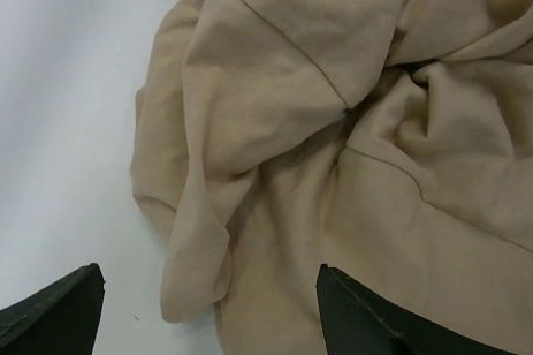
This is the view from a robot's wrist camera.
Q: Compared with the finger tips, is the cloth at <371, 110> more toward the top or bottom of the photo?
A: Top.
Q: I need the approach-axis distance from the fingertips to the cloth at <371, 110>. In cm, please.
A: 8.2 cm.
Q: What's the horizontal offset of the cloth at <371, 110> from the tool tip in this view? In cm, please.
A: 7.0 cm to the right.
